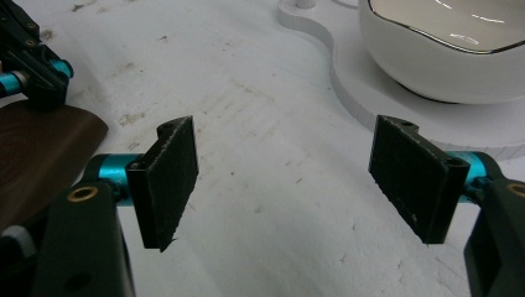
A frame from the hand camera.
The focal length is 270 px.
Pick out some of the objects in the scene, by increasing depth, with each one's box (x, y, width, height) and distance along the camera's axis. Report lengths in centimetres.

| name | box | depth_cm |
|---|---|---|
| white ceramic bowl | [359, 0, 166, 104] | 13.1 |
| white wavy board | [279, 0, 246, 160] | 20.2 |

